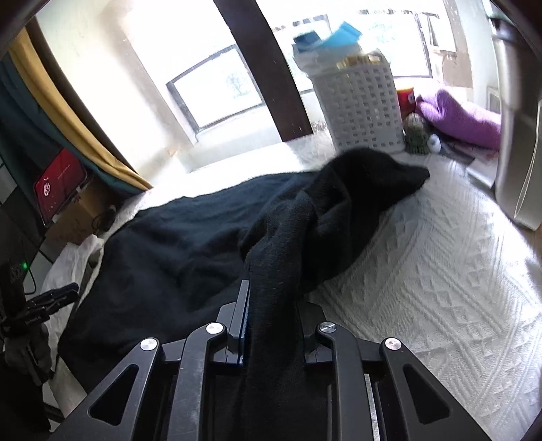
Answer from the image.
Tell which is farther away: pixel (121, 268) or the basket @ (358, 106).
pixel (121, 268)
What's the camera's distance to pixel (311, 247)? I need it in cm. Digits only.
11.8
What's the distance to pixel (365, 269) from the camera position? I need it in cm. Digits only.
14.7
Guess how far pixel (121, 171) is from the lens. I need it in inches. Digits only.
18.3
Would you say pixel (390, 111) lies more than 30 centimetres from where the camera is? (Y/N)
N
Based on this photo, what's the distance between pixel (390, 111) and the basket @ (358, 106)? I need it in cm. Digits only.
3.7
